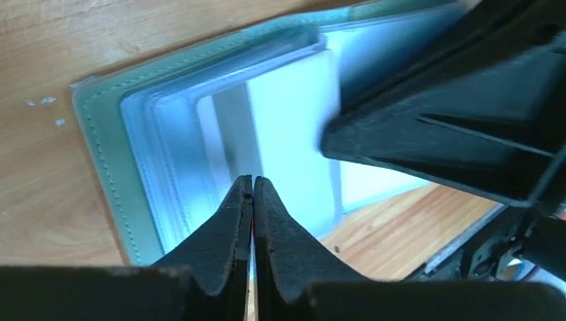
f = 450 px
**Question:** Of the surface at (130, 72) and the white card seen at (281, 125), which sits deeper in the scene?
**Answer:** the white card seen at (281, 125)

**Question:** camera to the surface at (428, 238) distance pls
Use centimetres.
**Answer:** roughly 32.1 centimetres

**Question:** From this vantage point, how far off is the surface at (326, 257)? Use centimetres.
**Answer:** roughly 8.6 centimetres

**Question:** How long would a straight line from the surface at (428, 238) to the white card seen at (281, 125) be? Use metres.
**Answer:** roughly 0.203 metres

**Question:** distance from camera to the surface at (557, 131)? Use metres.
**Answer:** roughly 0.158 metres

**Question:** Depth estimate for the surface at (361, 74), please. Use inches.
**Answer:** roughly 6.9 inches

